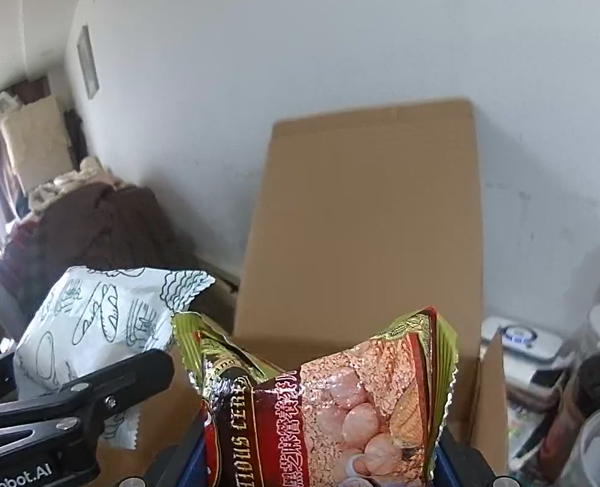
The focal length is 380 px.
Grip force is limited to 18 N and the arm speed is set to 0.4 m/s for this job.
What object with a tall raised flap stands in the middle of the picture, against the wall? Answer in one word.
Box
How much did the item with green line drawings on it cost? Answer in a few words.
Can't tell from the photo.
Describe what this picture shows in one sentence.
Robot grippers are near a shiny red and gold cereal packet and a white packet with green drawings, in front of an open cardboard box against a pale wall.
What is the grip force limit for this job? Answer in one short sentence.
The grip force limit is 18 N.
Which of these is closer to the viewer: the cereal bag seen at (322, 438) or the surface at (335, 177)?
cereal bag seen at (322, 438)
